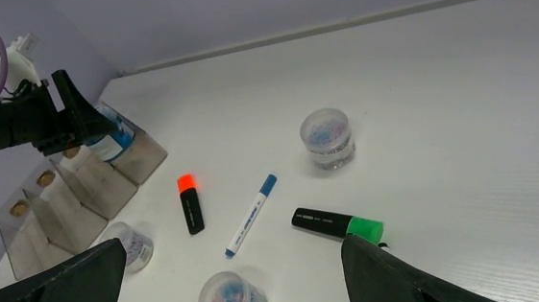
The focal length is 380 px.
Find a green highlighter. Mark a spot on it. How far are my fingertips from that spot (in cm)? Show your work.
Where the fingertips would meet: pixel (232, 244), depth ~ 14.9 cm
Green highlighter: pixel (330, 223), depth ~ 41.5 cm
Ahead = object depth - fingertip depth = 41.5 - 14.9 = 26.6 cm
Right of the fingertips ~ 9.8 cm
Down from the fingertips ~ 1.2 cm
Total distance = sqrt(ahead**2 + right**2 + down**2) = sqrt(26.6**2 + 9.8**2 + 1.2**2) = 28.4 cm
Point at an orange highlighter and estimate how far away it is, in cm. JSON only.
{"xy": [187, 187], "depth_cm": 56.7}
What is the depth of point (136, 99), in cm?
83.1
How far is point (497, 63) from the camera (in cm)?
43.4
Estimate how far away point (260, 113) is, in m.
0.596
